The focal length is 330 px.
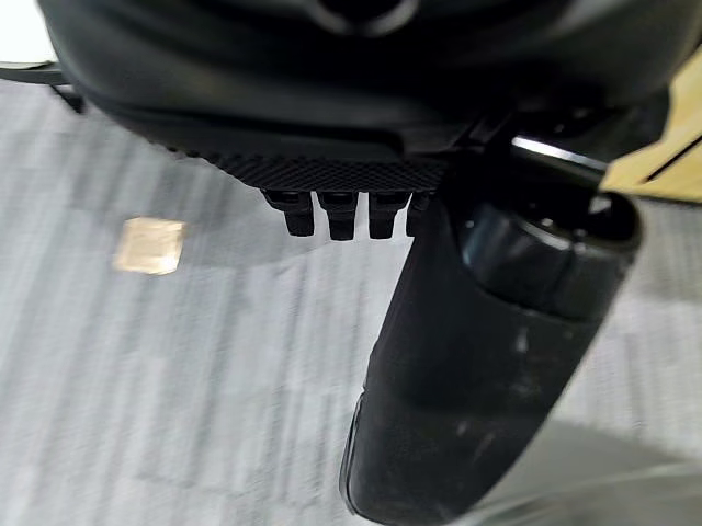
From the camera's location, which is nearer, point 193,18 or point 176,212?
point 193,18

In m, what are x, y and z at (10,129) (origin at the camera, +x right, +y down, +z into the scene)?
(-0.908, -0.368, 0.820)

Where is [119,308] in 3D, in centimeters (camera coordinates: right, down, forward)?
(-51.1, 6.8, 68.0)

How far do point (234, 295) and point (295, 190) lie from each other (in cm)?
64.4

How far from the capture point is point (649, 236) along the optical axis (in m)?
0.694

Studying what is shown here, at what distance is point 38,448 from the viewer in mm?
615

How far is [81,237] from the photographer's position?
72.6 centimetres

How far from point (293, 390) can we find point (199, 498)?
24.0 centimetres

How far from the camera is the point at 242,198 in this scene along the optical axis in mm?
744

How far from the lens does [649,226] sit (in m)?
0.700

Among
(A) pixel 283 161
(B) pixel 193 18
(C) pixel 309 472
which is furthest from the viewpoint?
(C) pixel 309 472

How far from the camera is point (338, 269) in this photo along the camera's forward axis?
69.2cm

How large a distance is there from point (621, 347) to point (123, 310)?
0.982 m

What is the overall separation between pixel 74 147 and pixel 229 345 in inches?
25.21

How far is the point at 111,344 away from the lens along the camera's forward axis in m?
0.661

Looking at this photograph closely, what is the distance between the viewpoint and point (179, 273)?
2.291ft

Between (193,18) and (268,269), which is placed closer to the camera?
(193,18)

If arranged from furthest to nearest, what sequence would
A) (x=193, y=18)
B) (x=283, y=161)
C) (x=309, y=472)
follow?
(x=309, y=472) > (x=283, y=161) > (x=193, y=18)

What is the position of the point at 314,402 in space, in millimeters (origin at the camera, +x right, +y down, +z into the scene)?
(-102, 240, 624)

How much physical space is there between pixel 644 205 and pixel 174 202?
102.3cm

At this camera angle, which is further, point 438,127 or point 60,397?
point 60,397

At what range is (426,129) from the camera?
53mm

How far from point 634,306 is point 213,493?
2.833 feet
